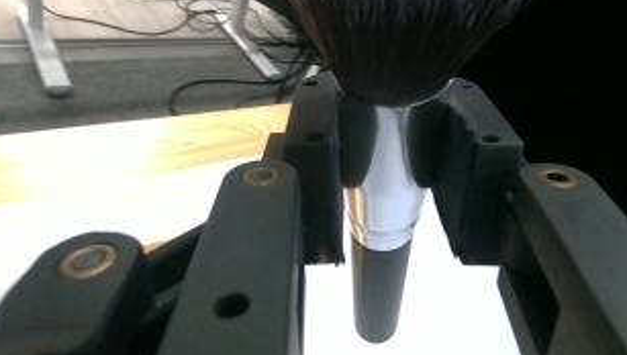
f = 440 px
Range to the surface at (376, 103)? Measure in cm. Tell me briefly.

From the lens, the surface at (376, 103) is about 9.3 cm away.

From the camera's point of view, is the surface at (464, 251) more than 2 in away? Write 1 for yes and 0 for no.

1

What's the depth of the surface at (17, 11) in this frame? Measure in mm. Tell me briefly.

The distance between the lens and the surface at (17, 11) is 1622 mm.

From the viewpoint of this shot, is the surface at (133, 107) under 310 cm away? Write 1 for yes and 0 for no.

1

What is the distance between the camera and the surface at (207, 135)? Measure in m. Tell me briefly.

From where the picture was taken, the surface at (207, 135) is about 0.483 m away.

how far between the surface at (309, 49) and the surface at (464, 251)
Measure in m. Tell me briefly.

The surface at (309, 49) and the surface at (464, 251) sit about 2.163 m from each other.

